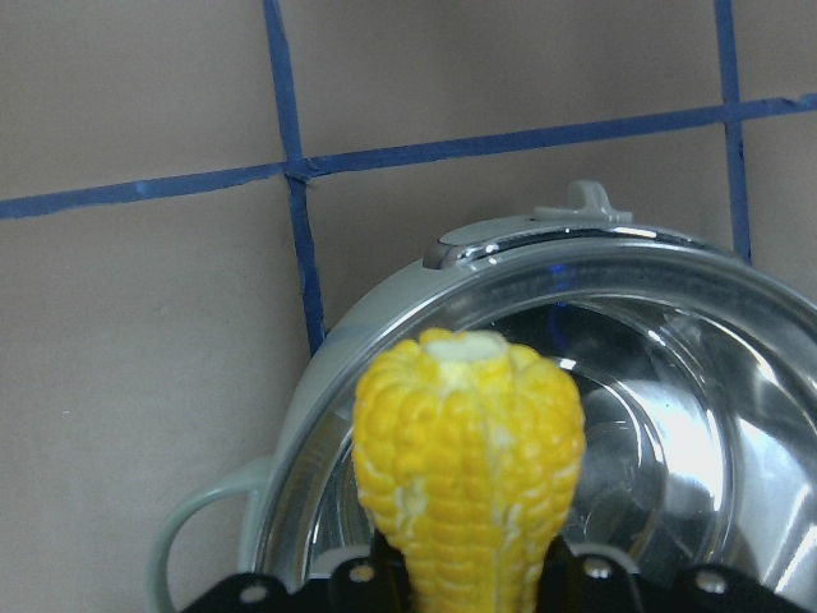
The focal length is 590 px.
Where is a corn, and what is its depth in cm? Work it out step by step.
Position in the image: (469, 422)
Edge pixels: (355, 470), (578, 470)
Size in the image = 578 - 355 = 223 px
Real size ≈ 4.8 cm
Depth = focal length · real size / size in the image = 590 · 4.8 / 223 = 12.7 cm
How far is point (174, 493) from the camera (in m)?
0.319
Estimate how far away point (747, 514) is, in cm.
27.4
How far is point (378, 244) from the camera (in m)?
0.315
